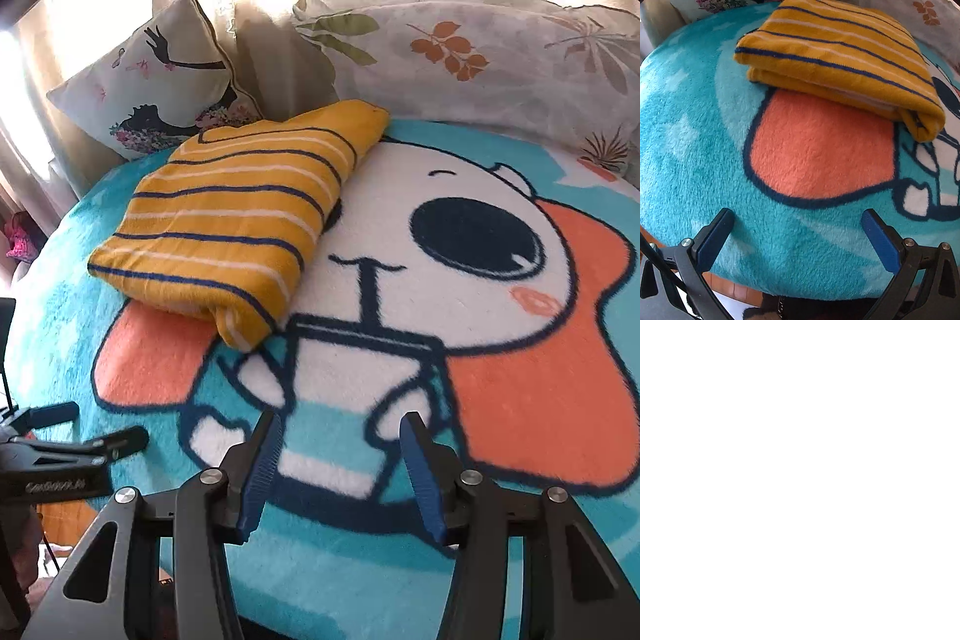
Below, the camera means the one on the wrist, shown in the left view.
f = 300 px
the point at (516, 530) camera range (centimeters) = 5.4
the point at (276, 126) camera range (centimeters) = 23.7
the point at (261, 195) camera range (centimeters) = 18.9
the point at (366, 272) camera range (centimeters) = 19.9
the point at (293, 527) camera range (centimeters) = 12.8
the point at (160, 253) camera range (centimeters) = 19.7
